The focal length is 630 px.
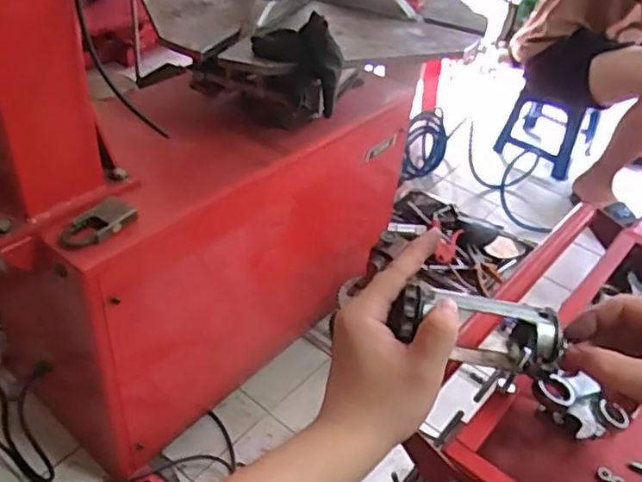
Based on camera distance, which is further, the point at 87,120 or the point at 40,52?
the point at 87,120

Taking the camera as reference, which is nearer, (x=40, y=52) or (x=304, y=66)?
(x=40, y=52)

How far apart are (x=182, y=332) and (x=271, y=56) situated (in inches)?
27.95

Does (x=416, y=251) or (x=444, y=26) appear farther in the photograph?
(x=444, y=26)

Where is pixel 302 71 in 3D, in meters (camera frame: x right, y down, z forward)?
(-0.027, -0.248, 0.926)

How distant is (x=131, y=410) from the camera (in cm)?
137.9

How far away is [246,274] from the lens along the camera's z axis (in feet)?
4.743

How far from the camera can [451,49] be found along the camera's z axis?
3.314 feet

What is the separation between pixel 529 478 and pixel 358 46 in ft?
2.403

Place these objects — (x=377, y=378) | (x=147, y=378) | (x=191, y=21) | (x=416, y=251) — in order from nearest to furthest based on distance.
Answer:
1. (x=377, y=378)
2. (x=416, y=251)
3. (x=191, y=21)
4. (x=147, y=378)

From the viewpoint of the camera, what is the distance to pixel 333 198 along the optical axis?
4.620 feet

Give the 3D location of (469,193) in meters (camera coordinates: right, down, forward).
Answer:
(0.479, -0.153, 2.035)

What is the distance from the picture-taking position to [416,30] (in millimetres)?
1092

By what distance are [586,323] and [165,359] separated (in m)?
1.121

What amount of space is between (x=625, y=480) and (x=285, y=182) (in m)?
0.960

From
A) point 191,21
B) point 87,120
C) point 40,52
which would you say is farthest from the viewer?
point 191,21

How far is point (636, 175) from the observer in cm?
231.2

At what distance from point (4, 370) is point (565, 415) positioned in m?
1.198

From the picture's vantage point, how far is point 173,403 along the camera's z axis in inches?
56.38

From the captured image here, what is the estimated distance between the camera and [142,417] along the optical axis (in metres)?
1.399

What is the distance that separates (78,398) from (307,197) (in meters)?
0.610

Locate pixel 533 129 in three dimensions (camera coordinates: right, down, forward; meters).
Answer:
(0.820, -0.428, 2.426)

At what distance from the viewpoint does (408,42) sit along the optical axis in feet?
3.383
